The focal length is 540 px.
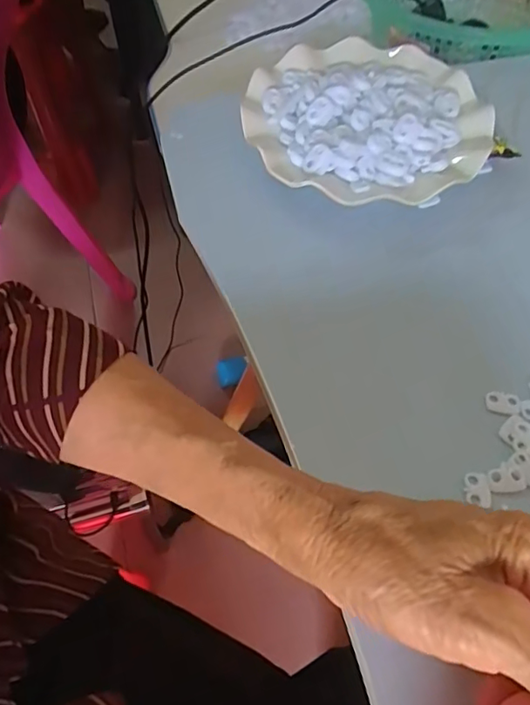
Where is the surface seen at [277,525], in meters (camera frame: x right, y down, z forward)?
(0.005, 0.066, 0.205)

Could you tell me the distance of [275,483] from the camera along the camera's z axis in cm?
21.0

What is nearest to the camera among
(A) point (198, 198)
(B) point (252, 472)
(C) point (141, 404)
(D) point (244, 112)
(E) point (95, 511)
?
(B) point (252, 472)

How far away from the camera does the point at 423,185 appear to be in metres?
0.37

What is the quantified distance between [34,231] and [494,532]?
136.9 centimetres

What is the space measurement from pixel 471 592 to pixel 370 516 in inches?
1.55

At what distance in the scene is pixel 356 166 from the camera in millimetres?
371

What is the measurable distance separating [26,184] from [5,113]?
191 mm

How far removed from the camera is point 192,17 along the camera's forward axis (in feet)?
2.07

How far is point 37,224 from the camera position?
52.01 inches

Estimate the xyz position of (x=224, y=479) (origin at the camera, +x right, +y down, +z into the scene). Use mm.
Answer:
(-17, 52, 222)

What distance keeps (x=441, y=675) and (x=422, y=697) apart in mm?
12

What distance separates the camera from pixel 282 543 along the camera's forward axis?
0.675ft

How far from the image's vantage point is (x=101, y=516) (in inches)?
30.38

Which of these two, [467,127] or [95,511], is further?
[95,511]

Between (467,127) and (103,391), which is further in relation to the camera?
(467,127)

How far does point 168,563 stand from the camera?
94.6cm

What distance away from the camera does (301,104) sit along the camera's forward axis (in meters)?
0.40

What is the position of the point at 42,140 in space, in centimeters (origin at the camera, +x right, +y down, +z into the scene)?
(-63.0, -60.0, 152.4)

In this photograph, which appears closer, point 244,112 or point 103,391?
point 103,391

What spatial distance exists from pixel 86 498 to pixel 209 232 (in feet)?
1.69

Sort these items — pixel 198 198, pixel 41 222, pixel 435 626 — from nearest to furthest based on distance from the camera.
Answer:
pixel 435 626, pixel 198 198, pixel 41 222

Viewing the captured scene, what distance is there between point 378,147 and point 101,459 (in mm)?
272
